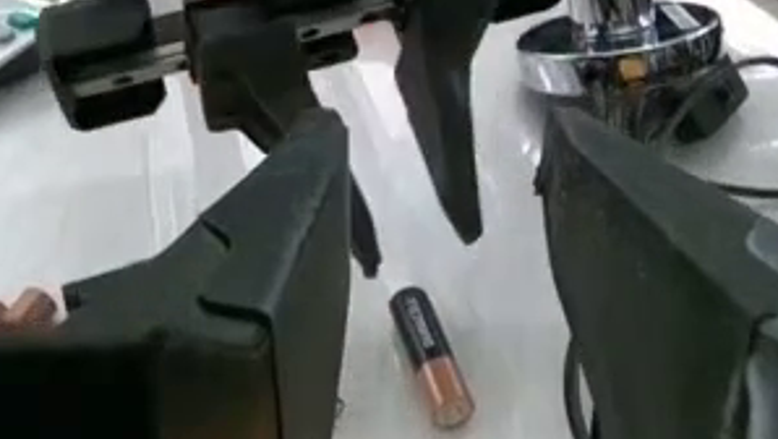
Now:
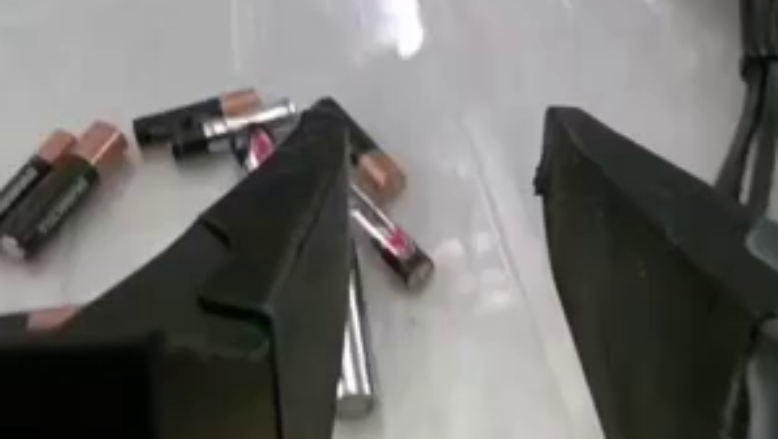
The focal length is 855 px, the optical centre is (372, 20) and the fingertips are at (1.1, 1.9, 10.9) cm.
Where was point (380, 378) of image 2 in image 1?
out of view
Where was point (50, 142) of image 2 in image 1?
out of view
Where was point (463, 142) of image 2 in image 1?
[373, 297]
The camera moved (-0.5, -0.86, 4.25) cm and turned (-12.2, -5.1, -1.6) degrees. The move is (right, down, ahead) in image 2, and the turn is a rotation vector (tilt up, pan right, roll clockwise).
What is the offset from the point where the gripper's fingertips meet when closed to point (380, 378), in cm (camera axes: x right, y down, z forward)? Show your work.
Same point in image 1: out of view, so can't triangulate
Depth by eye: about 22.5 cm
Right of the camera = (x - centre x) * depth / focal length = (380 - 372) * 22.5 / 855 = 0.2 cm
Down from the camera = (y - centre y) * depth / focal length = (378 - 20) * 22.5 / 855 = 9.4 cm
From the fingertips = (right, down, depth) - fingertips = (0.2, 9.4, 22.5) - (1.1, 1.9, 10.9) = (-0.9, 7.5, 11.6) cm
Between the fingers? no
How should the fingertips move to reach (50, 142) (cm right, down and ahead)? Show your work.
Same point in image 1: out of view, so can't triangulate
Depth by eye: about 28.2 cm
Right of the camera = (x - centre x) * depth / focal length = (50 - 372) * 28.2 / 855 = -10.6 cm
Down from the camera = (y - centre y) * depth / focal length = (142 - 20) * 28.2 / 855 = 4.0 cm
From the fingertips = (right, down, depth) - fingertips = (-10.6, 4.0, 28.2) - (1.1, 1.9, 10.9) = (-11.7, 2.1, 17.3) cm
Between the fingers? no
